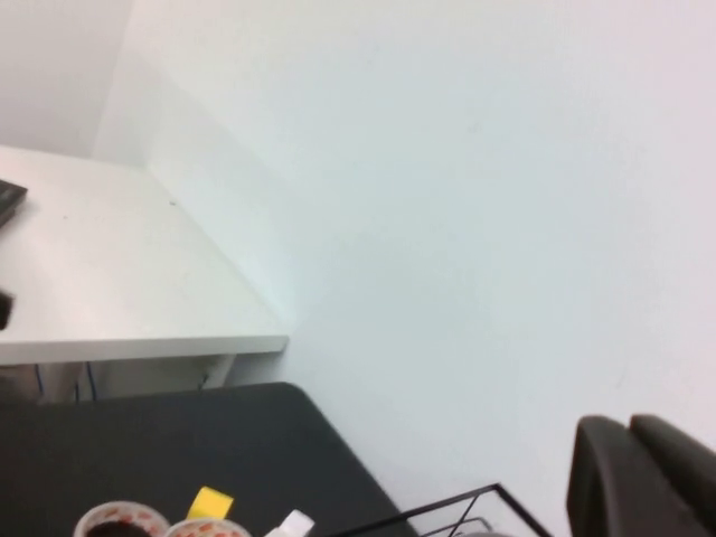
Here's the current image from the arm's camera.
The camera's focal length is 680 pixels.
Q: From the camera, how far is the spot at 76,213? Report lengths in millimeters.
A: 1145
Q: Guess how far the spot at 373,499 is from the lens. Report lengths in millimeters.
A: 847
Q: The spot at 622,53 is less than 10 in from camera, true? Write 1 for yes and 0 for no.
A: 0
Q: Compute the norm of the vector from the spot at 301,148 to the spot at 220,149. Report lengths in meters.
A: 0.223
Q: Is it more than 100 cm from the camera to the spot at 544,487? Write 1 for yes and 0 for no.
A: 0
